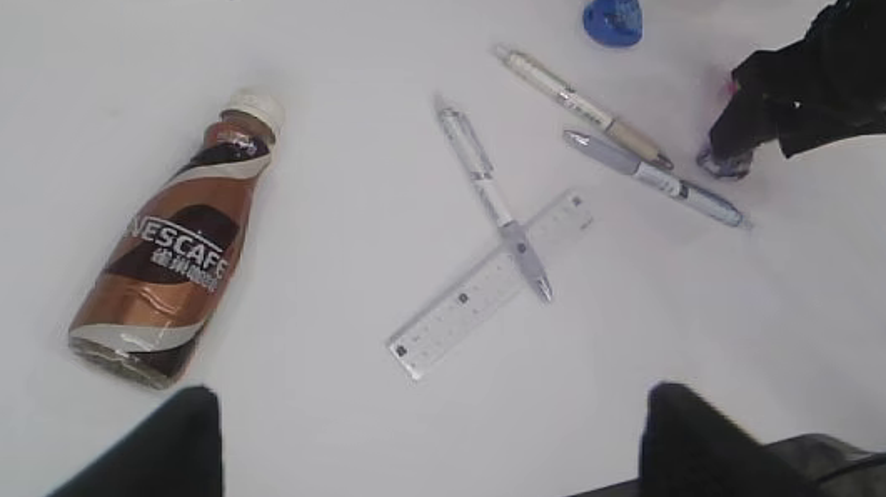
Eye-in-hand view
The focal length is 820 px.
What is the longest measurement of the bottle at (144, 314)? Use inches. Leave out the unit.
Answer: 6.5
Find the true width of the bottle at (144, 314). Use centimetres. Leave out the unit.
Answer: 5.4
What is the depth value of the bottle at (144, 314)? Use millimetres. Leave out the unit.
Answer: 383
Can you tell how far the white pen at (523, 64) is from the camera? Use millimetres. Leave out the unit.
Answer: 549
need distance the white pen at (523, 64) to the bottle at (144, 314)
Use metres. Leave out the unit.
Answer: 0.299
